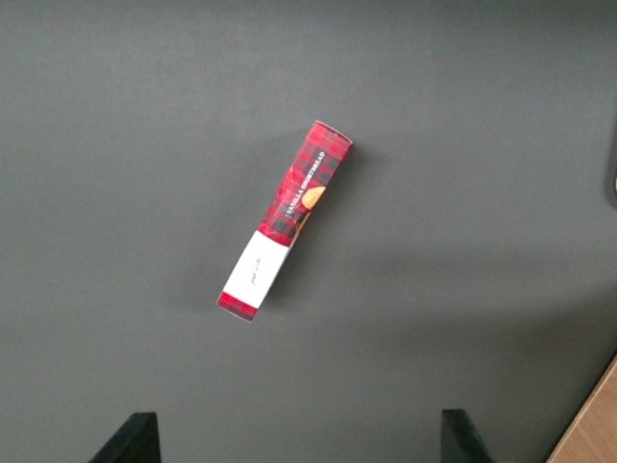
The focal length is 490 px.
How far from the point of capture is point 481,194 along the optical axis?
53.9 centimetres

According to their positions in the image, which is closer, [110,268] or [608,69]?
[608,69]

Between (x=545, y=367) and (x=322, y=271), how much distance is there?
0.997 feet

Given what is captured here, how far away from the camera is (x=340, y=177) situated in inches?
21.45

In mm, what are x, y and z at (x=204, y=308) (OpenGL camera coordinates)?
(-124, -93, -582)

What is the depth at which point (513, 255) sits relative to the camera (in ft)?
1.810

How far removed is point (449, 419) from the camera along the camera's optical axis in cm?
12.7

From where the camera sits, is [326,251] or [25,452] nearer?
[326,251]

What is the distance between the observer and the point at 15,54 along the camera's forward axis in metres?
0.533

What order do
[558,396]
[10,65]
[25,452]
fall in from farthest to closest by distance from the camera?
[25,452] > [558,396] > [10,65]

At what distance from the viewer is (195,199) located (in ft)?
1.823

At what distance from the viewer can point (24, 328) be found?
59.5cm

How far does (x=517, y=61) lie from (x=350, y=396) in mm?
431

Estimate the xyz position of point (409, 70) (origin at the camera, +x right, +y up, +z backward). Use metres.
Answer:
(0.107, 0.170, -0.516)

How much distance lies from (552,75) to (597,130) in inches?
3.13

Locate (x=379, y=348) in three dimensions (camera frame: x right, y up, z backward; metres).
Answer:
(0.087, -0.144, -0.584)

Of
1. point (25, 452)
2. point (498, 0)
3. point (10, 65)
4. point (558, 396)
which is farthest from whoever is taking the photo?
point (25, 452)

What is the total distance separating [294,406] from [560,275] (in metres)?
0.361

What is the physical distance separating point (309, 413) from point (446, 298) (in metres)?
0.226

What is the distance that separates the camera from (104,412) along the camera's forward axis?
62.3 centimetres

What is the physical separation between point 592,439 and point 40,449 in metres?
0.693

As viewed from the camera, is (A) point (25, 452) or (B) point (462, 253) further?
(A) point (25, 452)

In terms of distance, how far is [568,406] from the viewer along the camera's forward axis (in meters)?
0.589
